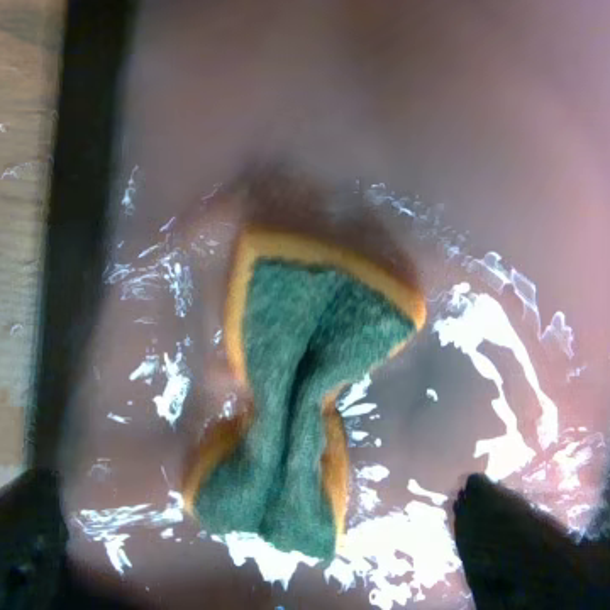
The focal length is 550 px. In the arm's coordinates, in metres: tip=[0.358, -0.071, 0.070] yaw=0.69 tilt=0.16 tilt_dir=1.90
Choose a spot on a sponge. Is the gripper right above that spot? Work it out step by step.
Sponge: at (324, 314)
Spot straight below the gripper: (242, 365)
Gap right in the picture ≈ 0.021 m
Gap up in the picture ≈ 0.015 m
Picture right, in the arm's axes = (cos(yaw), sin(yaw)) = (cos(0.69), sin(0.69)) = (0.771, 0.637)
Picture up, in the arm's axes = (-sin(yaw), cos(yaw)) = (-0.637, 0.771)
Move = gap right * picture right + gap up * picture up = 0.021 * (0.771, 0.637) + 0.015 * (-0.637, 0.771) = (0.007, 0.025) m
Goal = tip + move = (0.358, -0.071) + (0.007, 0.025) = (0.365, -0.046) m
Distance to move = sqrt(0.007^2 + 0.025^2) = 0.026 m
Lined up (within 0.02 m)? 0.026 >= 0.02, so no
